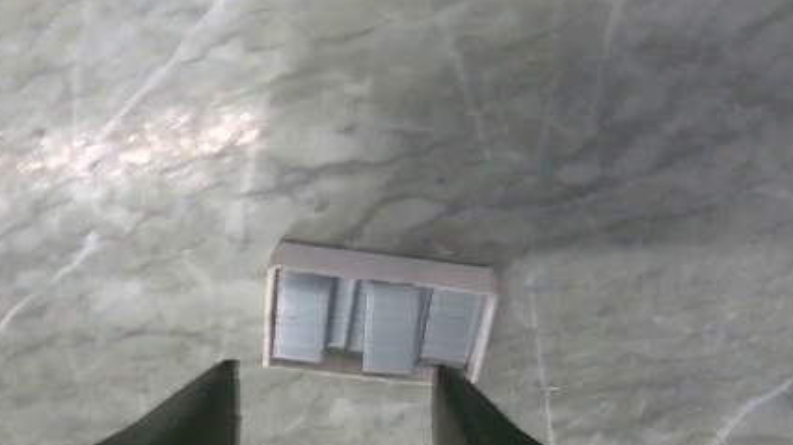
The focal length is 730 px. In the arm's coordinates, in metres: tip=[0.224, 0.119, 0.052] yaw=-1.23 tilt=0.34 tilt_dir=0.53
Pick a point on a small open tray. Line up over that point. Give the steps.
Small open tray: at (382, 313)
Where the gripper would land: (346, 296)
Offset right in the image ≈ 0.008 m
Offset up in the image ≈ -0.004 m
Image right, in the arm's axes = (cos(yaw), sin(yaw)) = (cos(-1.23), sin(-1.23)) = (0.334, -0.942)
Image up, in the arm's axes = (-sin(yaw), cos(yaw)) = (0.942, 0.334)
Move = offset right * image right + offset up * image up = 0.008 * (0.334, -0.942) + (-0.004) * (0.942, 0.334) = (-0.001, -0.009) m
Target = tip + move = (0.224, 0.119) + (-0.001, -0.009) = (0.223, 0.110) m
Distance to move = sqrt((-0.001)^2 + (-0.009)^2) = 0.009 m
Lined up before the move (within 0.02 m)? 0.009 < 0.02, so yes
